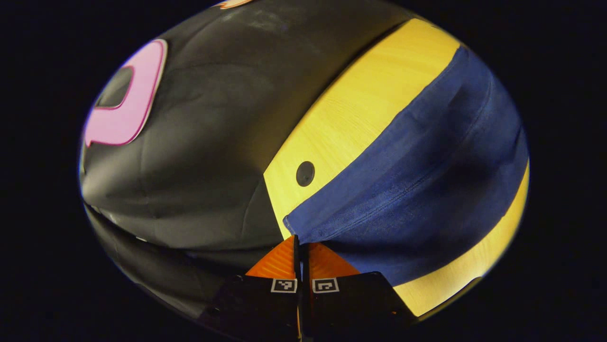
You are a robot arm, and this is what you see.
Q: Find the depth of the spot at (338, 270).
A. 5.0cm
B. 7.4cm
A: B
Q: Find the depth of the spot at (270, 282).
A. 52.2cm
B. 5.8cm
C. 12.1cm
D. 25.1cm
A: B
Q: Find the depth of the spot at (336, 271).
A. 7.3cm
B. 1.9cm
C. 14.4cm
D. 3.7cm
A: A
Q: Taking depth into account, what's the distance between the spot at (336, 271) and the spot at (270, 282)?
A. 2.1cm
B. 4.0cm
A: B
